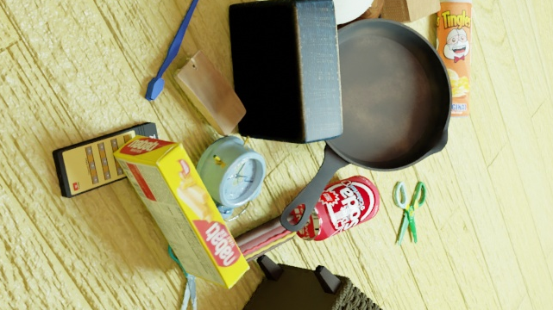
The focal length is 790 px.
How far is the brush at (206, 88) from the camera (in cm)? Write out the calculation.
Edge pixels: (182, 66), (236, 130)
True size across the view ≈ 11.0 cm
Size in pixels = √((236 − 182)² + (130 − 66)²) = 84 px
Depth = focal length × true size / size in pixels = 790 × 11.0 / 84 = 103.5 cm
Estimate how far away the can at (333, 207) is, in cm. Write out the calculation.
Edge pixels: (296, 232), (380, 195)
True size across the view ≈ 13.9 cm
Size in pixels = √((380 − 296)² + (232 − 195)²) = 92 px
Depth = focal length × true size / size in pixels = 790 × 13.9 / 92 = 119.4 cm
